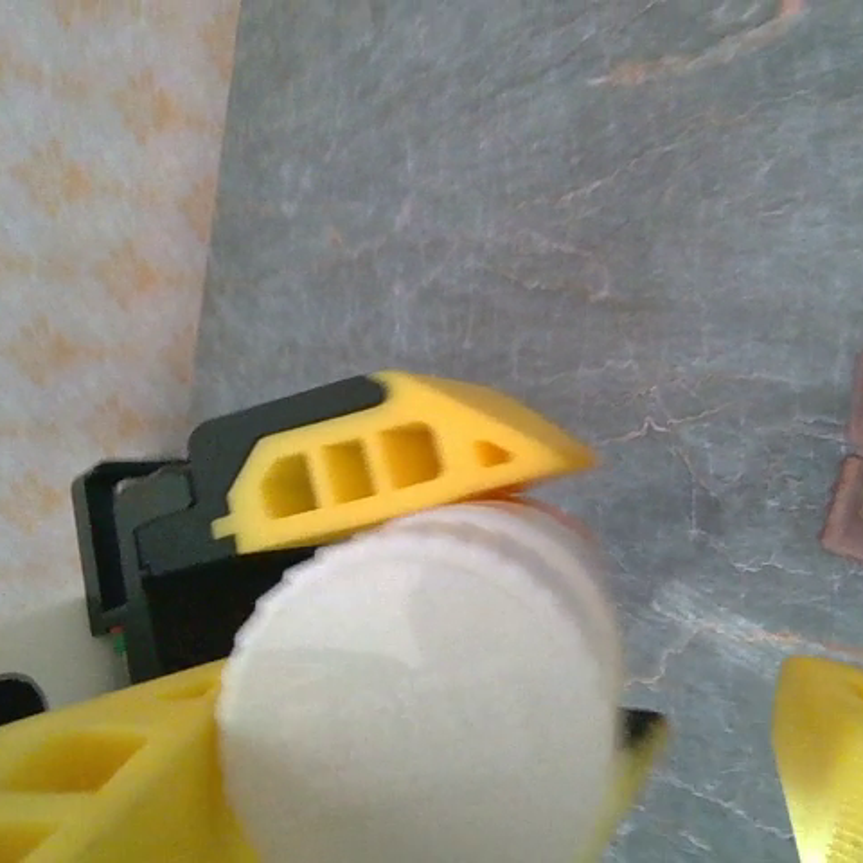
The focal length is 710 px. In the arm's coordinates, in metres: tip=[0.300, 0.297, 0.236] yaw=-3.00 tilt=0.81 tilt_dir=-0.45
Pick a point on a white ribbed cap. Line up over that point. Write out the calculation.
White ribbed cap: pixel (425, 682)
Going straight down, the gripper lands at: (533, 689)
Error right in the picture ≈ 0.009 m (measured parallel to the ground, though from here the point appears left of the landing spot)
Error up in the picture ≈ 0.012 m
Picture right, in the arm's axes = (cos(yaw), sin(yaw)) = (cos(-3.00), sin(-3.00)) = (-0.990, -0.141)
Picture up, in the arm's axes = (-sin(yaw), cos(yaw)) = (0.141, -0.990)
Move = error right · picture right + error up · picture up = 0.009 · (-0.990, -0.141) + 0.012 · (0.141, -0.990) = (-0.007, -0.013) m
Goal = tip + move = (0.300, 0.297) + (-0.007, -0.013) = (0.293, 0.284) m
Length of the move = √((-0.007)² + (-0.013)²) = 0.015 m
Lined up before the move (within 0.02 m)? 0.015 < 0.02, so yes
